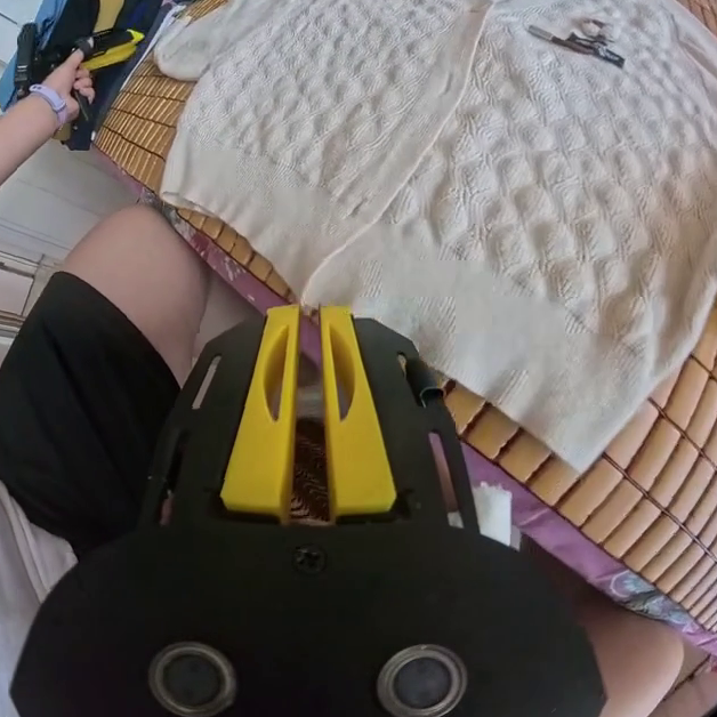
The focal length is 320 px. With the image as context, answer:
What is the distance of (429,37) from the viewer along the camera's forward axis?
0.190 metres

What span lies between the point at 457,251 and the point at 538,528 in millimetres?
195

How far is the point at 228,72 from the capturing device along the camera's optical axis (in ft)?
0.811

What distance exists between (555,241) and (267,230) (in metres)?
0.206

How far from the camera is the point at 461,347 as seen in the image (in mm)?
185

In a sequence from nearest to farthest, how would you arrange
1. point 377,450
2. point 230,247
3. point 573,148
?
point 377,450 → point 573,148 → point 230,247

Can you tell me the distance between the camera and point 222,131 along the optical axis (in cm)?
25.0

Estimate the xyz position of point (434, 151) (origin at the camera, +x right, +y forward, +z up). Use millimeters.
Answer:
(57, 188, 138)

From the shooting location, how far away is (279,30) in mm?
240

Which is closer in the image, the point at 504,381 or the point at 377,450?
the point at 377,450

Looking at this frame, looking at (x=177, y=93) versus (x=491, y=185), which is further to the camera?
(x=177, y=93)

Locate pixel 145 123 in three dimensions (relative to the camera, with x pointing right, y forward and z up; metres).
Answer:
(-0.311, 0.321, 0.342)

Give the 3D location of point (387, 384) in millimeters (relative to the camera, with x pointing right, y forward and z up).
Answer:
(8, 87, -7)

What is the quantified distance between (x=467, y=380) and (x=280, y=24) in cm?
43.7

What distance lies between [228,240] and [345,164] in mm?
129

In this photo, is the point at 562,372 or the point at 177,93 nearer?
the point at 562,372

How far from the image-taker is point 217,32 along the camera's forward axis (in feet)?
0.924

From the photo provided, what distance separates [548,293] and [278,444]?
0.557 ft

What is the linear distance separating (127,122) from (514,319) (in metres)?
0.619

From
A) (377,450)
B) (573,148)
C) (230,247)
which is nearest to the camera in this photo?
(377,450)

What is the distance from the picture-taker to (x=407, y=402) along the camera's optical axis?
3.28 inches

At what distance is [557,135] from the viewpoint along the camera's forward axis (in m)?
0.166

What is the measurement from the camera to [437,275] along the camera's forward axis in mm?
189
